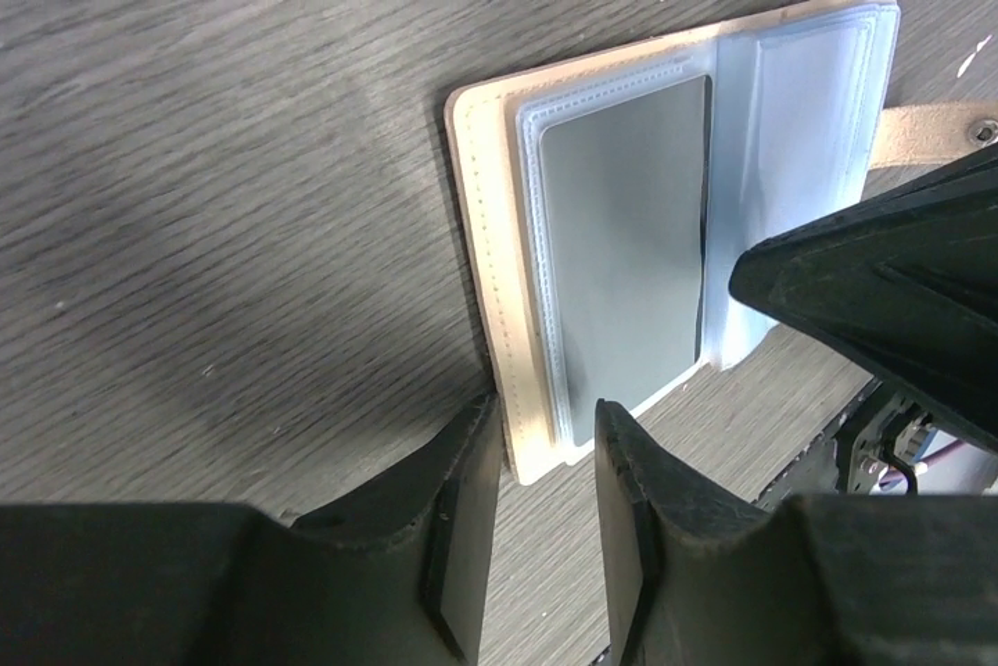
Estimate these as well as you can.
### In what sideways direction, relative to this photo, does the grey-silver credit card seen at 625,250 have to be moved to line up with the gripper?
Left

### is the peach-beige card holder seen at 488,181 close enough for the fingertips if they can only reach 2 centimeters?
Nope

